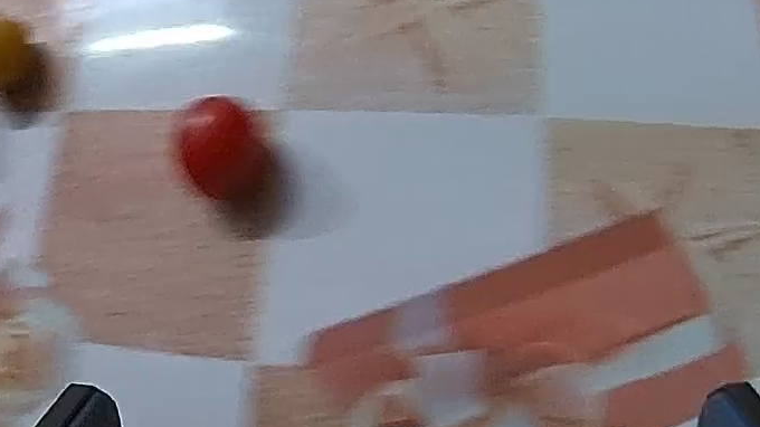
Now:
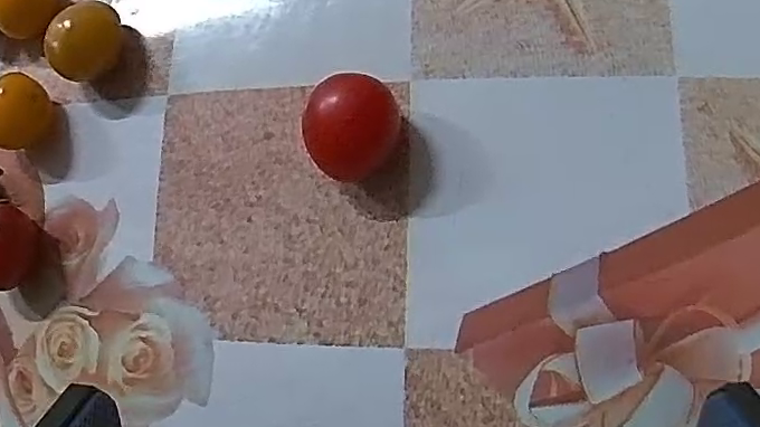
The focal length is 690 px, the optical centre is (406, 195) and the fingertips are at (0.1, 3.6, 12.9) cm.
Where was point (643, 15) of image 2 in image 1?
[514, 57]
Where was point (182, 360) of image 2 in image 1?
[51, 359]
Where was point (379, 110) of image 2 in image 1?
[240, 134]
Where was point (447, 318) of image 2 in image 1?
[296, 336]
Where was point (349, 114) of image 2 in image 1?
[211, 136]
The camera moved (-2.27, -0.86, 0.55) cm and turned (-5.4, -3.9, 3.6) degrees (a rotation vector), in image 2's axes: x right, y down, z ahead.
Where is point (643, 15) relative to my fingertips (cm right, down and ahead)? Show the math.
Match in image 1: (514, 57)
Lens distortion: too large to triangulate
Estimated depth ≈ 16.0 cm
Right of the camera ≈ 5.9 cm
Down from the camera ≈ -4.5 cm
From the fingertips = (right, down, depth) - fingertips = (5.9, -4.5, 16.0) - (0.1, 3.6, 12.9) = (5.8, -8.1, 3.1) cm
Would the fingertips close on that exact spot? no
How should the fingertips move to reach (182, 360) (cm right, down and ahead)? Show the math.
Match in image 1: (51, 359)
Lens distortion: too large to triangulate
Estimated depth ≈ 16.0 cm
Right of the camera ≈ -5.5 cm
Down from the camera ≈ 4.1 cm
From the fingertips = (right, down, depth) - fingertips = (-5.5, 4.1, 16.0) - (0.1, 3.6, 12.9) = (-5.6, 0.5, 3.1) cm
Would the fingertips close on that exact spot? no
